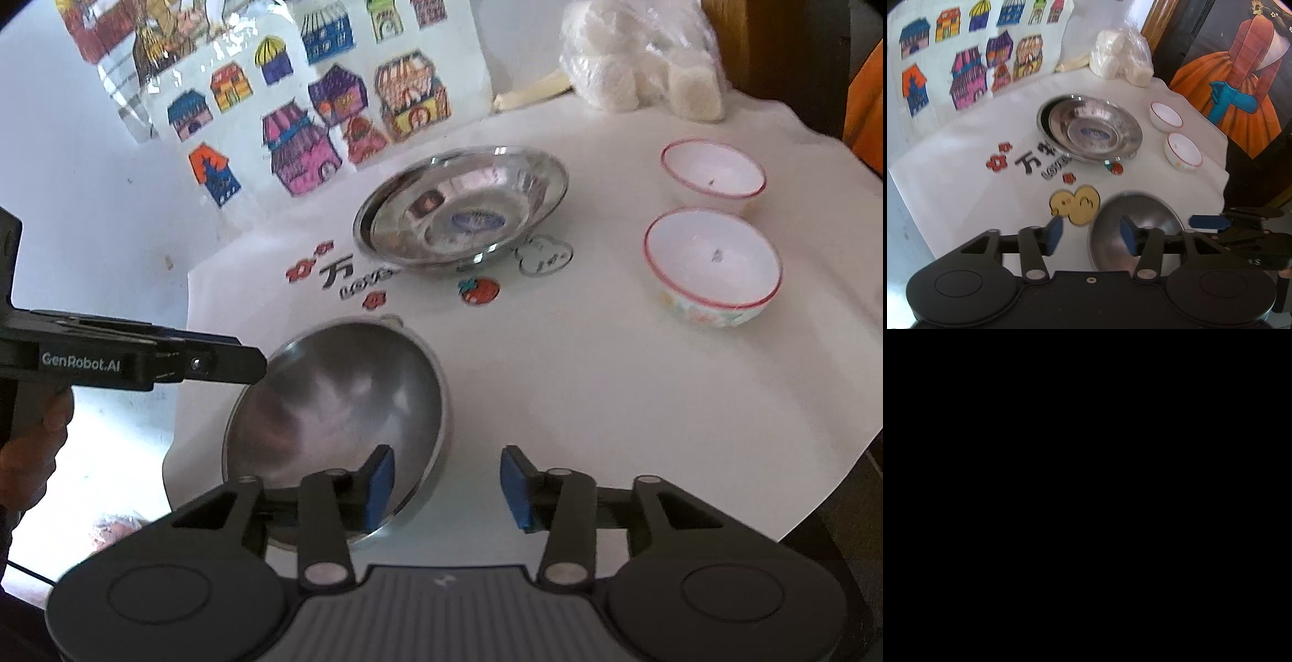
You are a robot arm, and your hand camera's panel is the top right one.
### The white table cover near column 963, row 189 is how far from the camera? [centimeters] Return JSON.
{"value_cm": 21}

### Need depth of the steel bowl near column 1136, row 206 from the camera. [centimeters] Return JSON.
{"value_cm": 20}

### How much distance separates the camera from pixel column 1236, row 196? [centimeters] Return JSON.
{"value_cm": 90}

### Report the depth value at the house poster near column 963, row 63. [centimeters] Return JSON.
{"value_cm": 21}

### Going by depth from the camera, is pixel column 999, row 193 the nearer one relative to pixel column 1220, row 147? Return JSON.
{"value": true}

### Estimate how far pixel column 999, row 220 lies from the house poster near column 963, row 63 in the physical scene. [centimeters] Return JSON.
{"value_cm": 25}

